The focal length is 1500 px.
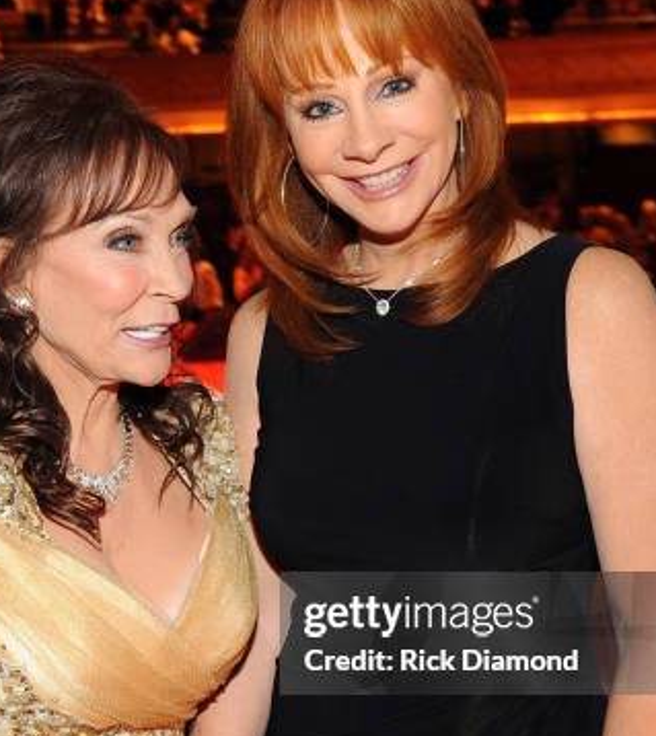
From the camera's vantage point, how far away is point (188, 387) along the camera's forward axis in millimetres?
1725

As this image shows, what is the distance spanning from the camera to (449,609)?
1602 millimetres

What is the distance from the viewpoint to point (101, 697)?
144 cm

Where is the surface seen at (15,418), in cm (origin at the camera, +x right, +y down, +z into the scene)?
(-31, 5, 145)

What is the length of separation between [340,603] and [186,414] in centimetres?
28

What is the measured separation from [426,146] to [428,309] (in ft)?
0.59

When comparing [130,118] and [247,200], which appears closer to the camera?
[130,118]

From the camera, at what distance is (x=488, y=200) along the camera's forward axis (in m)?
1.62

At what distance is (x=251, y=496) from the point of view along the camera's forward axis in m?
1.67

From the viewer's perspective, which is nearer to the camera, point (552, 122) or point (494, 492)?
point (494, 492)

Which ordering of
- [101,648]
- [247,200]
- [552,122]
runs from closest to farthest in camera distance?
[101,648] < [247,200] < [552,122]

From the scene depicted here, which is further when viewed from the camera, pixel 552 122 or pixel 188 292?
pixel 552 122

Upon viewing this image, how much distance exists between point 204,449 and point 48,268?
35cm

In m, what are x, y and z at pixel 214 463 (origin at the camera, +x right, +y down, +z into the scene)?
(-0.13, 0.11, 1.70)

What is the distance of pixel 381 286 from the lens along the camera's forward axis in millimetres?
1688

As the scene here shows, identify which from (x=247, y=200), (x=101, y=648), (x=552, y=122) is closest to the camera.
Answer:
(x=101, y=648)

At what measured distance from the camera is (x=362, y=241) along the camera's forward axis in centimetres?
172

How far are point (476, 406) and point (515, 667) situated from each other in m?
0.29

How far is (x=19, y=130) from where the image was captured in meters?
1.40

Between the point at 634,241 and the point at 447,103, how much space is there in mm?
6614

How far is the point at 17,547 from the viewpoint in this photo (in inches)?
55.3

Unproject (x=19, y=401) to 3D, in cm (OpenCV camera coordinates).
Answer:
(-30, 3, 147)

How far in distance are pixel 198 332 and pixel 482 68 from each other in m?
5.47
